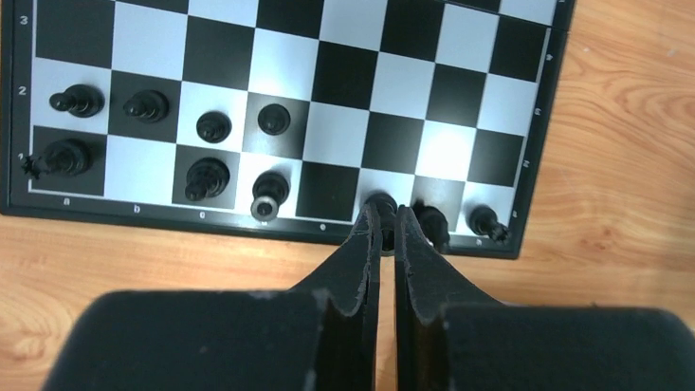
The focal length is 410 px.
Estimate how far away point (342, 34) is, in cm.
21.2
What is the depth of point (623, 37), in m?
0.263
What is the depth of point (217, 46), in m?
0.201
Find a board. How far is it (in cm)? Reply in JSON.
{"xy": [392, 34], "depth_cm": 21.7}
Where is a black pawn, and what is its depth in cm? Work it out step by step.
Position in the image: (79, 101)
Opposite edges: (49, 101), (103, 101)
Size in the image = 103 - 49 = 54 px
True size ≈ 2.3 cm
Distance = focal length · true size / size in the image = 410 · 2.3 / 54 = 17.5 cm
